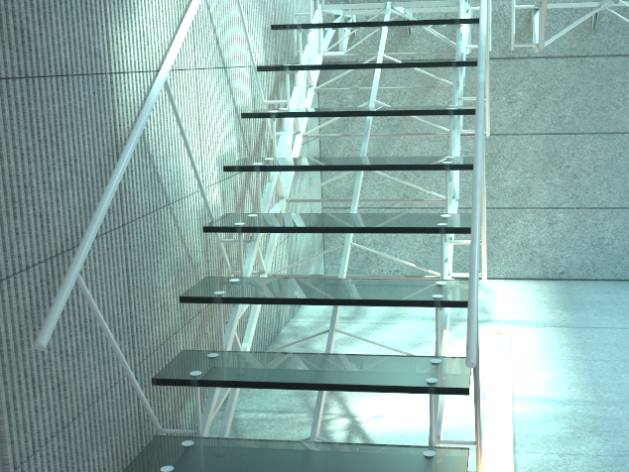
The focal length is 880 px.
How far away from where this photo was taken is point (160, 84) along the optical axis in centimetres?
240

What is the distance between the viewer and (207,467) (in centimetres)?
216

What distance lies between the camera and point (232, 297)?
2.50 metres

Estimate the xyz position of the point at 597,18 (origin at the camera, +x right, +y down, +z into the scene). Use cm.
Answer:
(145, -112, 443)

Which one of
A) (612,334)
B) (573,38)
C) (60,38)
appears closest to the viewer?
(60,38)

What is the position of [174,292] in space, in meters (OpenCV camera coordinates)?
(-0.44, 0.18, 2.77)

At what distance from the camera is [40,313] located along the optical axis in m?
1.99

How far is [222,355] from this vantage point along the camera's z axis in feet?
8.17

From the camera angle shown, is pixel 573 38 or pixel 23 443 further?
pixel 573 38

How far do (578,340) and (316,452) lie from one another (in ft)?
6.40

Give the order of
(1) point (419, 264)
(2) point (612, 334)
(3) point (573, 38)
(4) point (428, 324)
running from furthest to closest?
(1) point (419, 264)
(3) point (573, 38)
(4) point (428, 324)
(2) point (612, 334)

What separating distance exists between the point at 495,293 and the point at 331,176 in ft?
3.69

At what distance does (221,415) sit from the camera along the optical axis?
3151 millimetres

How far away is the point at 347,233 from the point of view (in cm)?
285

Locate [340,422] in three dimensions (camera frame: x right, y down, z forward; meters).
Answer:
(0.09, 0.65, 3.04)

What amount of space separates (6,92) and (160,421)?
3.91 feet

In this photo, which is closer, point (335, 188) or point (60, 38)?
point (60, 38)

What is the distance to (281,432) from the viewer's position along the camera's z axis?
117 inches

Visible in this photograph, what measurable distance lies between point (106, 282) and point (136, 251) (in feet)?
0.65

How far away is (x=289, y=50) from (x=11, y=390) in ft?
8.86

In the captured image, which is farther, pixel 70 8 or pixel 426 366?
pixel 426 366

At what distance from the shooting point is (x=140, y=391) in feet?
7.49

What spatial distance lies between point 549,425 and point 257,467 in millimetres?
1219
